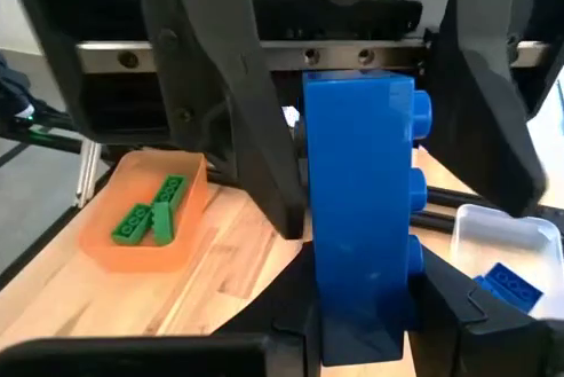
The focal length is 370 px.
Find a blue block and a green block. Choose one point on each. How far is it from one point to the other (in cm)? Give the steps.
Blue block: pixel (368, 112), depth ~ 7.2 cm
Green block: pixel (127, 235), depth ~ 51.0 cm
Difference in the image plane ~ 29.0 cm
Depth difference = 51.0 - 7.2 = 43.8 cm
Straight-line distance = sqrt(difference in the image plane**2 + depth difference**2) = sqrt(29.0**2 + 43.8**2) = 52.5 cm
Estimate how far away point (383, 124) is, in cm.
7.2
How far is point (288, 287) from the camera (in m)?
0.08
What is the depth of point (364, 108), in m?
0.07
